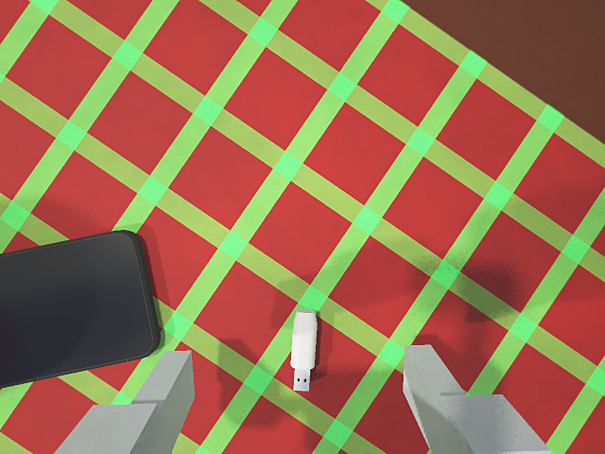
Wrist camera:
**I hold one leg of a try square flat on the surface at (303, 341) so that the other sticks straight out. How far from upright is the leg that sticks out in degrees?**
1

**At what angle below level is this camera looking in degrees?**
89

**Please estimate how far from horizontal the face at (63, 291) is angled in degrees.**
0

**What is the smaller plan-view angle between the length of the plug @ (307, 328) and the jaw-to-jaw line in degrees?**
85

